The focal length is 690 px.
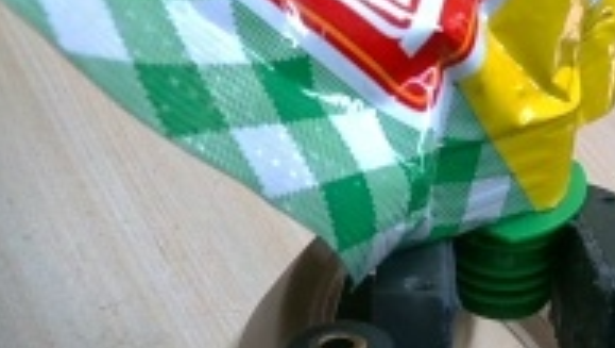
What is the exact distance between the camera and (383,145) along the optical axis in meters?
0.072

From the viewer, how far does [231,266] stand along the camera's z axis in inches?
8.85

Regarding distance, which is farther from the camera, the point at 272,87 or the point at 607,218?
the point at 607,218

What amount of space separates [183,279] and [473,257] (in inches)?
5.13

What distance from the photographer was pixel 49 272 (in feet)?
0.646

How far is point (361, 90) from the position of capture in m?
0.069

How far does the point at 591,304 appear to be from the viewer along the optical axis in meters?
0.080

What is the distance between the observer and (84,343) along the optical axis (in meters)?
0.188

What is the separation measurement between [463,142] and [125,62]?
0.038 metres

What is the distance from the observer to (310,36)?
0.215 ft

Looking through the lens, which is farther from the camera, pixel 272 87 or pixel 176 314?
pixel 176 314

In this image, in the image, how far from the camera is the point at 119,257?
0.209 metres

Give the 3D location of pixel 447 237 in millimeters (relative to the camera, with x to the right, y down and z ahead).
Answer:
(19, 9, 91)

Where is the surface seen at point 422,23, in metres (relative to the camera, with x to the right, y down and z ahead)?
(0.012, -0.015, 0.068)

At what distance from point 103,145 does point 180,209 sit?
31 mm

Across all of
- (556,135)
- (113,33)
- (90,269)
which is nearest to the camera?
(113,33)

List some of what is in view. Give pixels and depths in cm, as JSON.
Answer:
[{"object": "green screw cap", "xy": [511, 263], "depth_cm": 9.8}]
